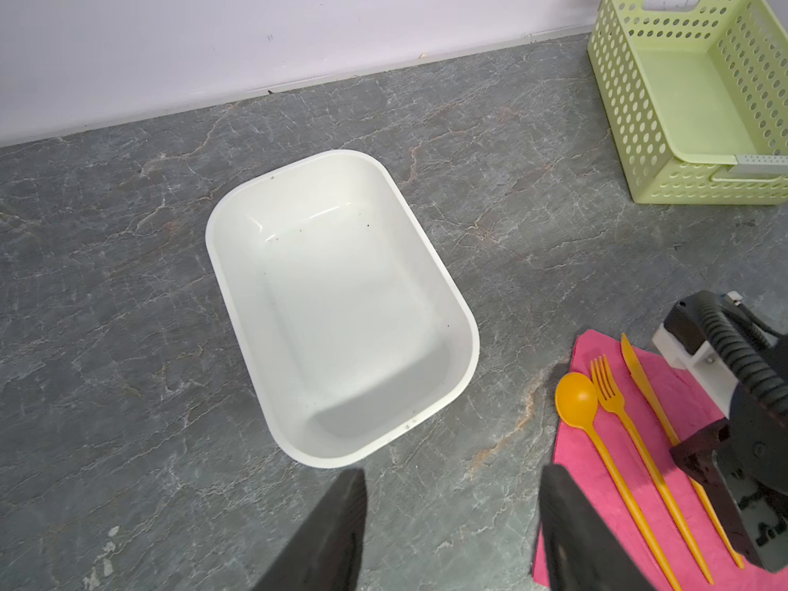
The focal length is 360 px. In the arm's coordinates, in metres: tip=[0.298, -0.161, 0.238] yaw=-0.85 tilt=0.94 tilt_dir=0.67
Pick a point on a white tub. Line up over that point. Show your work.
White tub: at (354, 323)
Where the gripper would land: (425, 484)
Offset right in the picture ≈ -0.069 m
Offset up in the picture ≈ 0.127 m
Picture right, in the arm's axes = (cos(yaw), sin(yaw)) = (cos(-0.85), sin(-0.85)) = (0.660, -0.751)
Picture up, in the arm's axes = (-sin(yaw), cos(yaw)) = (0.751, 0.660)
Move = offset right × picture right + offset up × picture up = -0.069 × (0.660, -0.751) + 0.127 × (0.751, 0.660) = (0.050, 0.136) m
Goal = tip + move = (0.298, -0.161) + (0.050, 0.136) = (0.348, -0.025) m
Distance to move = √(0.050² + 0.136²) = 0.145 m
Lined up to begin with (within 0.02 m)? 0.145 ≥ 0.02, so no
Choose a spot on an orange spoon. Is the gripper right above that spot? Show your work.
Orange spoon: at (575, 389)
Where the gripper would land: (425, 484)
Offset right in the picture ≈ 0.130 m
Offset up in the picture ≈ 0.068 m
Picture right, in the arm's axes = (cos(yaw), sin(yaw)) = (cos(-0.85), sin(-0.85)) = (0.660, -0.751)
Picture up, in the arm's axes = (-sin(yaw), cos(yaw)) = (0.751, 0.660)
Move = offset right × picture right + offset up × picture up = 0.130 × (0.660, -0.751) + 0.068 × (0.751, 0.660) = (0.137, -0.053) m
Goal = tip + move = (0.298, -0.161) + (0.137, -0.053) = (0.435, -0.214) m
Distance to move = √(0.137² + (-0.053)²) = 0.147 m
Lined up (within 0.02 m)? 0.147 ≥ 0.02, so no
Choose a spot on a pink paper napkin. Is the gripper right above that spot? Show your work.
Pink paper napkin: at (744, 587)
Where the gripper would land: (425, 484)
Offset right in the picture ≈ 0.252 m
Offset up in the picture ≈ -0.069 m
Picture right, in the arm's axes = (cos(yaw), sin(yaw)) = (cos(-0.85), sin(-0.85)) = (0.660, -0.751)
Picture up, in the arm's axes = (-sin(yaw), cos(yaw)) = (0.751, 0.660)
Move = offset right × picture right + offset up × picture up = 0.252 × (0.660, -0.751) + (-0.069) × (0.751, 0.660) = (0.115, -0.235) m
Goal = tip + move = (0.298, -0.161) + (0.115, -0.235) = (0.413, -0.396) m
Distance to move = √(0.115² + (-0.235)²) = 0.262 m
Lined up (within 0.02 m)? 0.262 ≥ 0.02, so no
